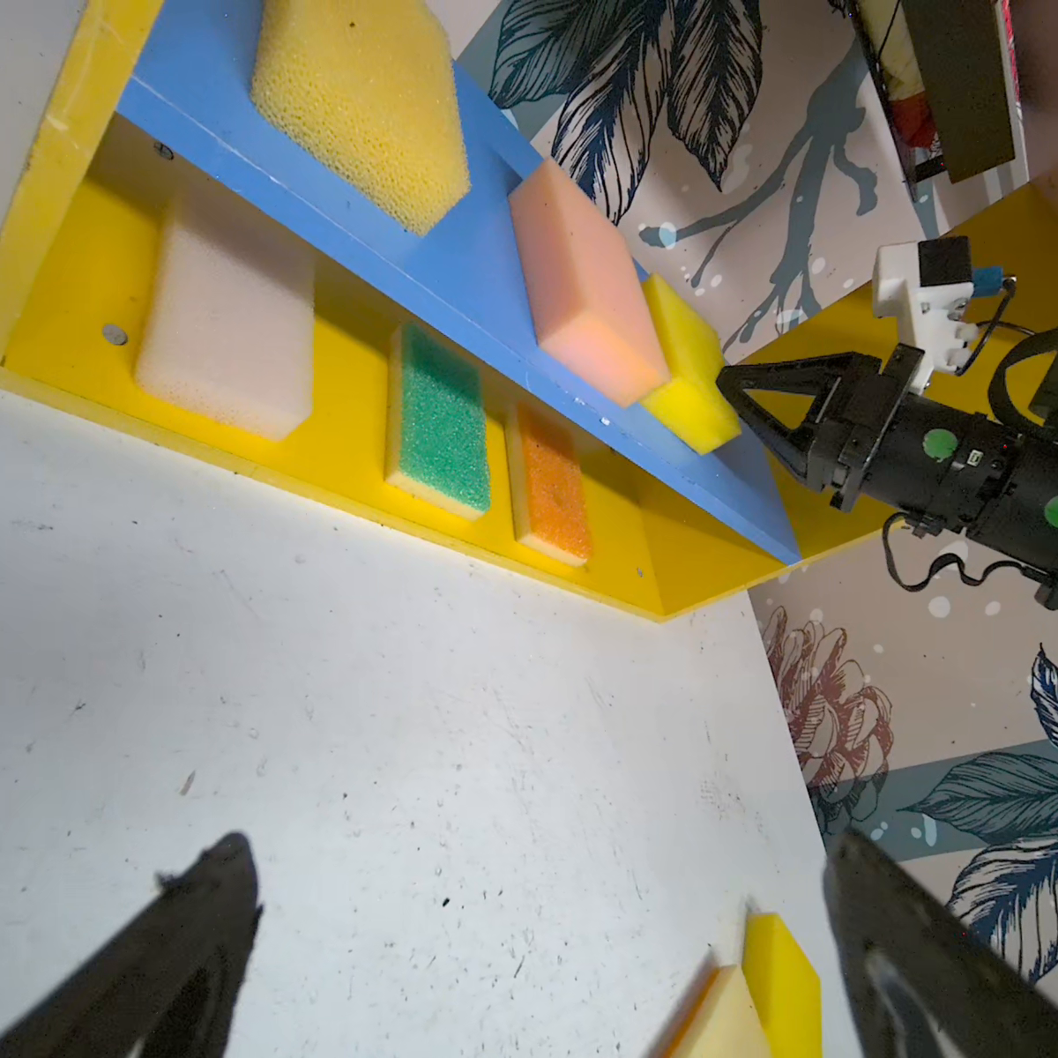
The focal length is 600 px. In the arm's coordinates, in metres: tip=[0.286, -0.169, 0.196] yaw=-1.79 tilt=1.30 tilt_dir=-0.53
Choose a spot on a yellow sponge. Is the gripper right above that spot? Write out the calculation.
Yellow sponge: pixel (356, 63)
Spot straight below the gripper: (93, 961)
Offset right in the image ≈ -0.071 m, after correcting for the viewing angle (in raw pixels, the point is right of the landing spot)
Offset up in the image ≈ 0.209 m
Image right, in the arm's axes = (cos(yaw), sin(yaw)) = (cos(-1.79), sin(-1.79)) = (-0.217, -0.976)
Image up, in the arm's axes = (-sin(yaw), cos(yaw)) = (0.976, -0.217)
Move = offset right · image right + offset up · image up = -0.071 · (-0.217, -0.976) + 0.209 · (0.976, -0.217) = (0.219, 0.024) m
New position = tip + move = (0.286, -0.169) + (0.219, 0.024) = (0.505, -0.145) m
Distance to move = √(0.219² + 0.024²) = 0.220 m
Lined up (within 0.02 m)? 0.220 ≥ 0.02, so no
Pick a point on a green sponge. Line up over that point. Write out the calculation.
Green sponge: pixel (438, 428)
Spot straight below the gripper: (93, 961)
Offset right in the image ≈ 0.073 m
Offset up in the image ≈ 0.262 m
Image right, in the arm's axes = (cos(yaw), sin(yaw)) = (cos(-1.79), sin(-1.79)) = (-0.217, -0.976)
Image up, in the arm's axes = (-sin(yaw), cos(yaw)) = (0.976, -0.217)
Move = offset right · image right + offset up · image up = 0.073 · (-0.217, -0.976) + 0.262 · (0.976, -0.217) = (0.240, -0.128) m
New position = tip + move = (0.286, -0.169) + (0.240, -0.128) = (0.526, -0.297) m
Distance to move = √(0.240² + (-0.128)²) = 0.272 m
Already lined up (within 0.02 m)? 0.272 ≥ 0.02, so no
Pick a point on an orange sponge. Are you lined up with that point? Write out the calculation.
Orange sponge: pixel (597, 332)
Spot straight below the gripper: (93, 961)
Offset right in the image ≈ 0.059 m
Offset up in the image ≈ 0.212 m
Image right, in the arm's axes = (cos(yaw), sin(yaw)) = (cos(-1.79), sin(-1.79)) = (-0.217, -0.976)
Image up, in the arm's axes = (-sin(yaw), cos(yaw)) = (0.976, -0.217)
Move = offset right · image right + offset up · image up = 0.059 · (-0.217, -0.976) + 0.212 · (0.976, -0.217) = (0.194, -0.104) m
New position = tip + move = (0.286, -0.169) + (0.194, -0.104) = (0.480, -0.273) m
Distance to move = √(0.194² + (-0.104)²) = 0.220 m
Lined up (within 0.02 m)? 0.220 ≥ 0.02, so no
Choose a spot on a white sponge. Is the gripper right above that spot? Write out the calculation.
White sponge: pixel (227, 343)
Spot straight below the gripper: (93, 961)
Offset right in the image ≈ -0.050 m, after correcting for the viewing angle (in raw pixels, the point is right of the landing spot)
Offset up in the image ≈ 0.212 m
Image right, in the arm's axes = (cos(yaw), sin(yaw)) = (cos(-1.79), sin(-1.79)) = (-0.217, -0.976)
Image up, in the arm's axes = (-sin(yaw), cos(yaw)) = (0.976, -0.217)
Move = offset right · image right + offset up · image up = -0.050 · (-0.217, -0.976) + 0.212 · (0.976, -0.217) = (0.218, 0.003) m
New position = tip + move = (0.286, -0.169) + (0.218, 0.003) = (0.504, -0.166) m
Distance to move = √(0.218² + 0.003²) = 0.218 m
Lined up (within 0.02 m)? 0.218 ≥ 0.02, so no
